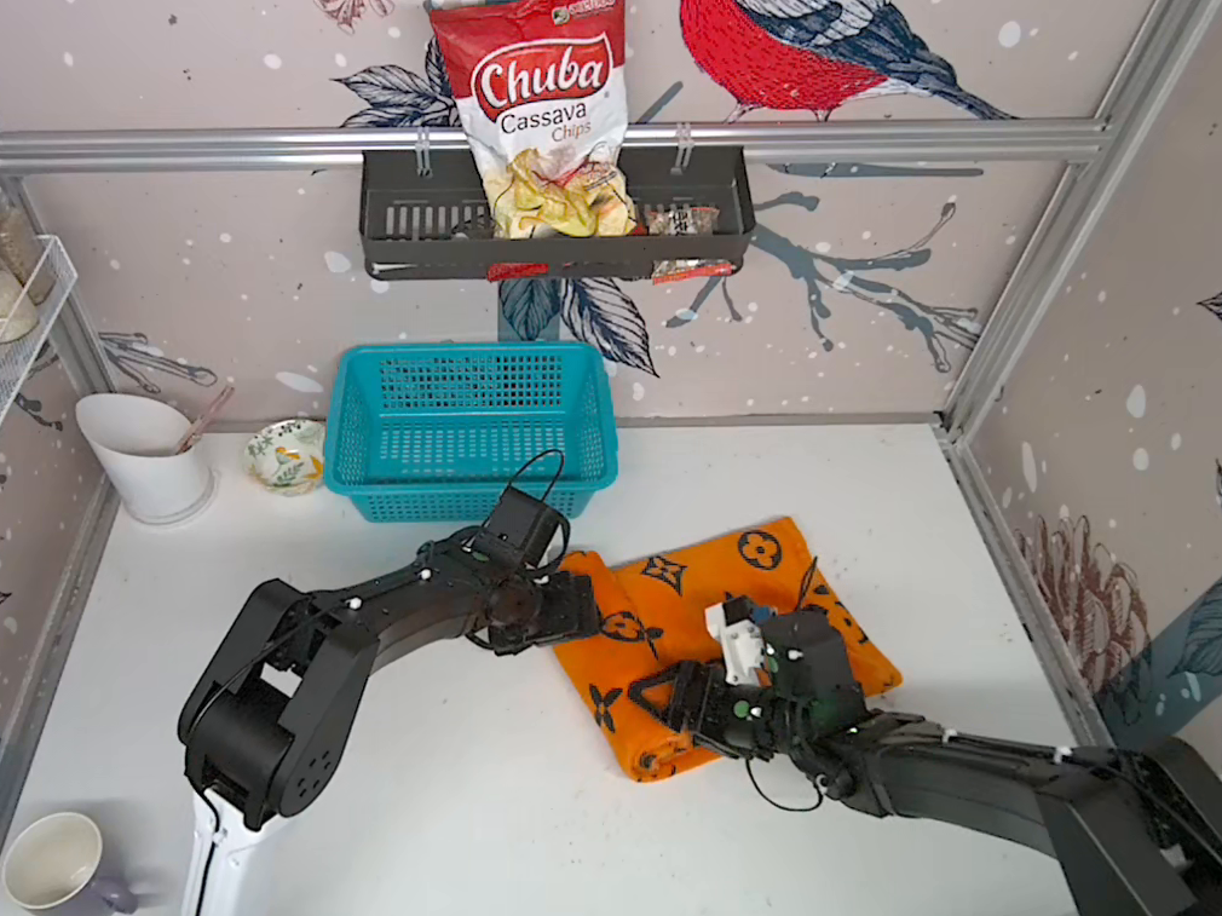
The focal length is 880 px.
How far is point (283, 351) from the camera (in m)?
1.187
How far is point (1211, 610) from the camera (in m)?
0.850
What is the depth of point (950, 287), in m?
1.149
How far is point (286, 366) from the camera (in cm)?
121.6
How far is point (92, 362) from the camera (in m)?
1.167
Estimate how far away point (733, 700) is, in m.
0.811
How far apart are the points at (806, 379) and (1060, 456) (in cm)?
32.6
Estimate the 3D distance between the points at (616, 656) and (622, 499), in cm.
25.7
